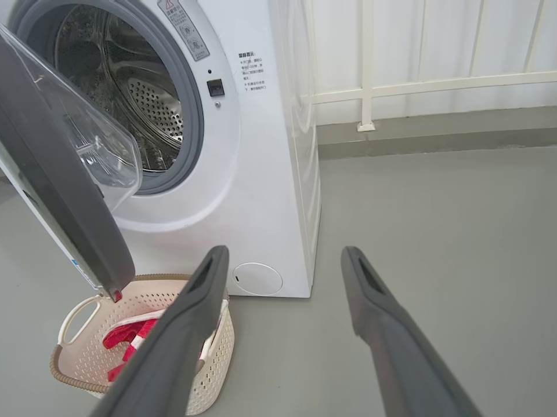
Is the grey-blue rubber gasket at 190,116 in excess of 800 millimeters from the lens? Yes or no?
no

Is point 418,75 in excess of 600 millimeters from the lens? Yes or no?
yes

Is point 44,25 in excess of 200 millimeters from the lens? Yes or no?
yes

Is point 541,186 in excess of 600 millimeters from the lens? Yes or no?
yes

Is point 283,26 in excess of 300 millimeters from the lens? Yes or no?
yes

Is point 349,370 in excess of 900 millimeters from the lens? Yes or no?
no

